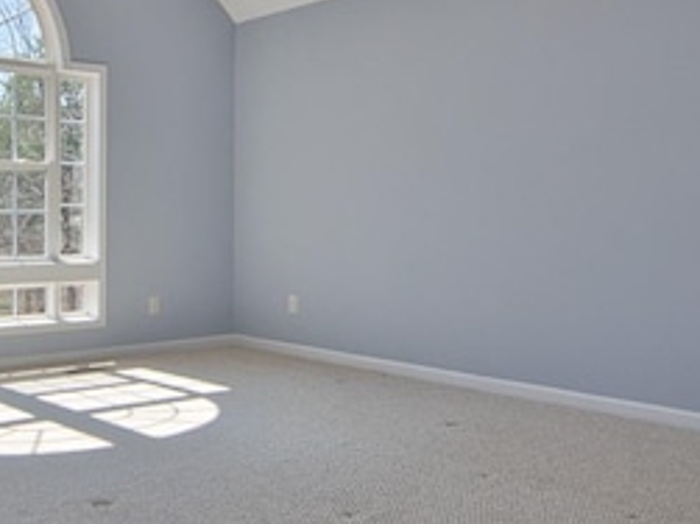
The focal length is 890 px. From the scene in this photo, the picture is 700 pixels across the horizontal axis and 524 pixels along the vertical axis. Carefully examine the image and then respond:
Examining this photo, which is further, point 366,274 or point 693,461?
point 366,274

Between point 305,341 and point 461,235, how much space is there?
1.37 meters

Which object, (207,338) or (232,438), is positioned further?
(207,338)

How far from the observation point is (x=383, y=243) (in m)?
5.54

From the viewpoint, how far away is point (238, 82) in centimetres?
632

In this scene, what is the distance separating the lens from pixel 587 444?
4.06m

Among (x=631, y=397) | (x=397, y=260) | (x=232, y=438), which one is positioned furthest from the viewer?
(x=397, y=260)

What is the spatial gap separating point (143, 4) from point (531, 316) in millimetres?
3110

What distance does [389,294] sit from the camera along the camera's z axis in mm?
5532

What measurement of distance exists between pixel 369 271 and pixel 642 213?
1.63 m

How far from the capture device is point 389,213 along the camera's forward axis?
5.51 m

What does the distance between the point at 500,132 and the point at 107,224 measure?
2409mm

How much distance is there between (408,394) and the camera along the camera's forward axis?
194 inches

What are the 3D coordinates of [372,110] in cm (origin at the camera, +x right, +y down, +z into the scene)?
(11, -93, 558)

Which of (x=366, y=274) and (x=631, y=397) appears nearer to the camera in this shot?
(x=631, y=397)

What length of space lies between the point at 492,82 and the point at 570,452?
2.07 m

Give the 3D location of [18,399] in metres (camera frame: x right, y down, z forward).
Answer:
(-1.65, 0.70, 4.24)

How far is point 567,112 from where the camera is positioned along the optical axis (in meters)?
4.79

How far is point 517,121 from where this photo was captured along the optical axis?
4.97 meters

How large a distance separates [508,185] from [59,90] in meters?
2.71

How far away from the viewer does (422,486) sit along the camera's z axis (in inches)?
130

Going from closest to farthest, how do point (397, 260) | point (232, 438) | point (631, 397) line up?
point (232, 438)
point (631, 397)
point (397, 260)

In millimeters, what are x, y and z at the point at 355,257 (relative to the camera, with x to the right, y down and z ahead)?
(5, -31, 5686)
